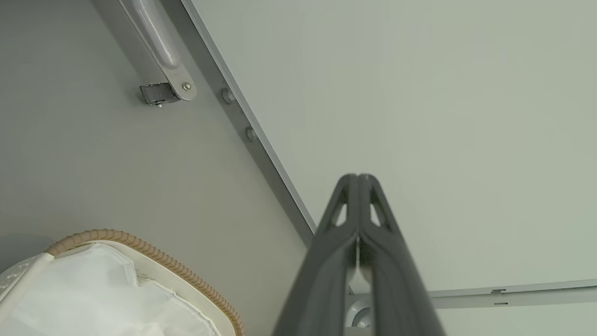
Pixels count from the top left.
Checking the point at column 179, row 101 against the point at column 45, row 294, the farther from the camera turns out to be the point at column 179, row 101.
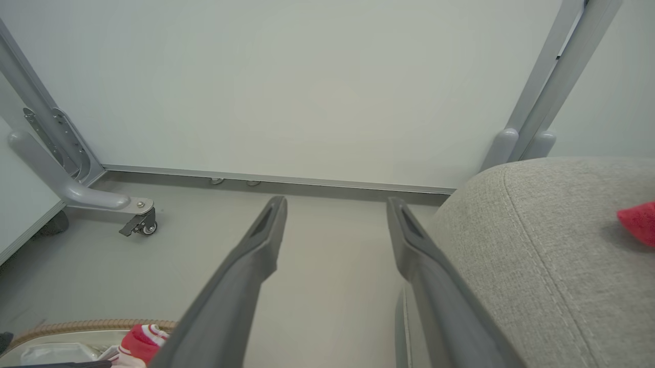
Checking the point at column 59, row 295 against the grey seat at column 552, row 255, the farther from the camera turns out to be the point at column 59, row 295.
